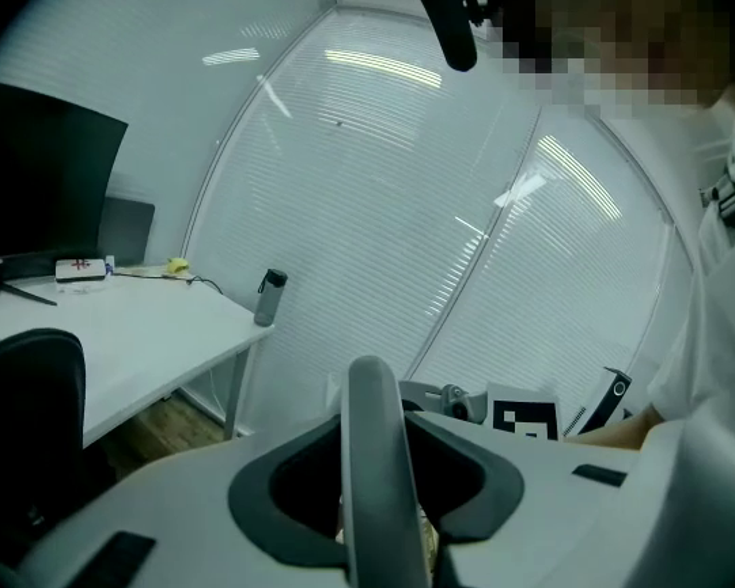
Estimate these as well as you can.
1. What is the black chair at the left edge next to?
A white desk
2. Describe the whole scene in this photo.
This is an indoor office space with closed white blinds behind glass panels. A white desk on the left holds a large dark screen and a few small items, with a black chair in front of it. A person in a white top is partly visible on the right, and grey and black equipment fills the foreground.
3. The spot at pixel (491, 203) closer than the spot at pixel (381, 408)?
nope
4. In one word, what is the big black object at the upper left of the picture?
Monitor
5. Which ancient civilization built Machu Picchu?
Machu Picchu was built by the Inca civilization in the 15th century.
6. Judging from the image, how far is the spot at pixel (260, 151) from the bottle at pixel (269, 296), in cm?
62.8 centimeters or so.
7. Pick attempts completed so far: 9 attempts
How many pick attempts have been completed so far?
9 attempts
